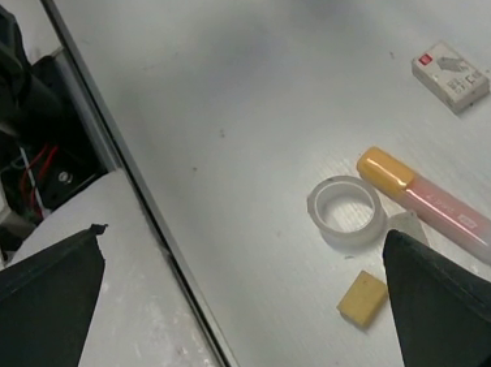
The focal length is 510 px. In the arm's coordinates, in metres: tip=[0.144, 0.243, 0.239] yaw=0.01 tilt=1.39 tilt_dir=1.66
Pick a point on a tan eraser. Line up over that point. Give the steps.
Tan eraser: pixel (364, 298)
Where the gripper would land: (377, 360)
Gap right in the image: about -0.004 m
Gap up in the image: about 0.038 m
Image right, in the arm's axes = (cos(yaw), sin(yaw)) = (cos(0.01), sin(0.01)) = (1.000, 0.010)
Image up, in the arm's axes = (-sin(yaw), cos(yaw)) = (-0.010, 1.000)
Move = gap right * image right + gap up * image up = -0.004 * (1.000, 0.010) + 0.038 * (-0.010, 1.000) = (-0.004, 0.038) m
Goal = tip + move = (0.144, 0.243) + (-0.004, 0.038) = (0.140, 0.281) m
Length of the move = sqrt((-0.004)^2 + 0.038^2) = 0.038 m
Already lined up (within 0.02 m)? 0.038 >= 0.02, so no
